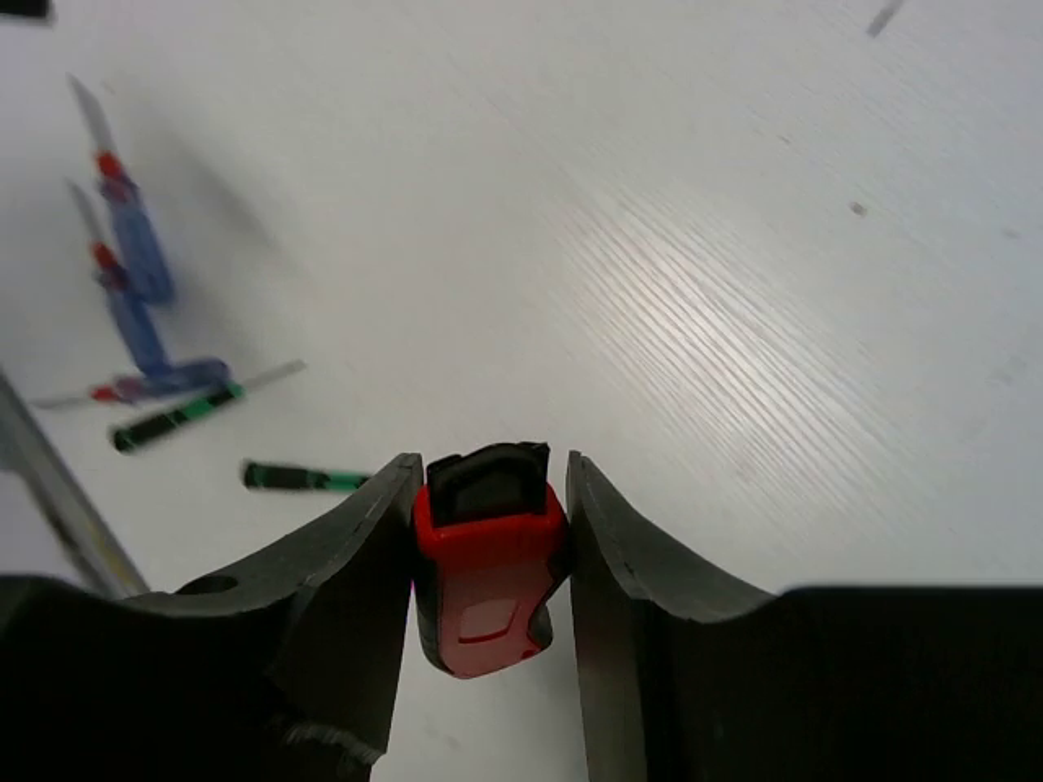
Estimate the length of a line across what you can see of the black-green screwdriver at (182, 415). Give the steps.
Physical span: about 14.2 cm
Edge pixels: (112, 443), (302, 369)
Apparent span = sqrt((302 - 112)^2 + (443 - 369)^2) = 204 px
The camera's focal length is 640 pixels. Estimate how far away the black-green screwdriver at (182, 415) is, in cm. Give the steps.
Depth = focal length * physical span / apparent span = 640 * 14.2 / 204 = 44.5 cm
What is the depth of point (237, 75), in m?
0.449
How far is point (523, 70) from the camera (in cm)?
39.6
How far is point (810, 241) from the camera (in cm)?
34.6
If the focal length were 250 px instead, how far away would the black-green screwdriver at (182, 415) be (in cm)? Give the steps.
Depth = focal length * physical span / apparent span = 250 * 14.2 / 204 = 17.4 cm
